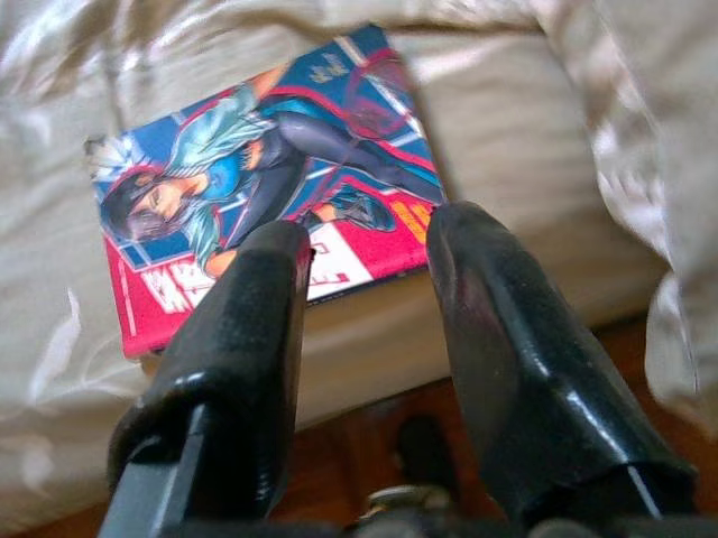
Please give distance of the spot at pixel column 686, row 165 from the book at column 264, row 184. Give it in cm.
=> 21.0 centimetres
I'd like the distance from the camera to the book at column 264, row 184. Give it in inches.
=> 10.7 inches
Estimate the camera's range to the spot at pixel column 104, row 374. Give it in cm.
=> 28.0 centimetres
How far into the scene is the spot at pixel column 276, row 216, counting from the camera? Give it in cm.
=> 26.4 centimetres
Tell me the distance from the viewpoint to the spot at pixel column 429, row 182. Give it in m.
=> 0.250 metres
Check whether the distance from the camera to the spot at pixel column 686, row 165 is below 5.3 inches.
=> no
